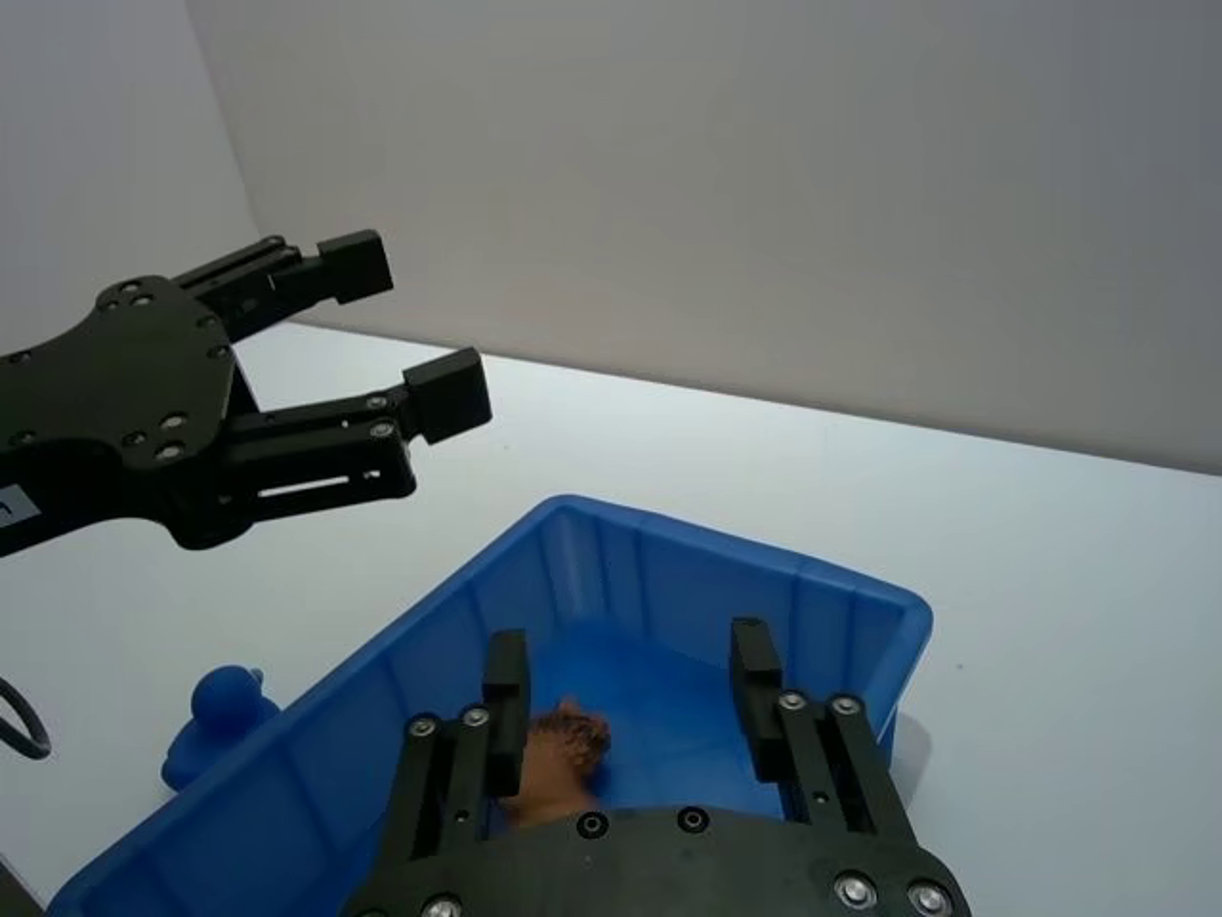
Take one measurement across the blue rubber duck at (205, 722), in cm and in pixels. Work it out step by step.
Actual size ≈ 4.9 cm
Edge pixels: (166, 754), (261, 678)
Size in pixels = √((261 − 166)² + (754 − 678)²) = 122 px
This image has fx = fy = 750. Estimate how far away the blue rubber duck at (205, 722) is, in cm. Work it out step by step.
Distance from the camera = focal length × actual size ÷ size in pixels = 750 × 4.9 ÷ 122 = 30.1 cm
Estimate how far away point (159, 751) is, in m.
0.354
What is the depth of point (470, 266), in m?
0.676
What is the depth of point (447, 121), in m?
0.611
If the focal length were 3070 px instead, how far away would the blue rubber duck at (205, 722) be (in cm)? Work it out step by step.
Distance from the camera = focal length × actual size ÷ size in pixels = 3070 × 4.9 ÷ 122 = 123.3 cm
